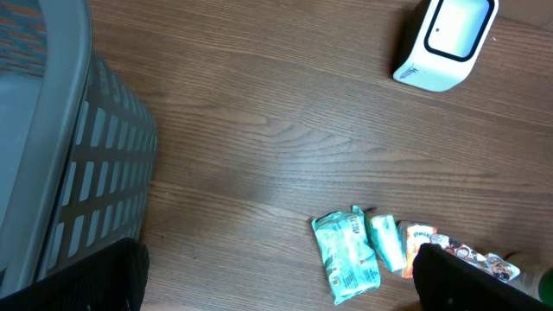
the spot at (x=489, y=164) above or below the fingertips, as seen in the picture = above
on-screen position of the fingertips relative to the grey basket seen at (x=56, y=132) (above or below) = below
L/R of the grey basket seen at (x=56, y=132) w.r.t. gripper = left
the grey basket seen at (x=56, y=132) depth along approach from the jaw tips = 1.7 in
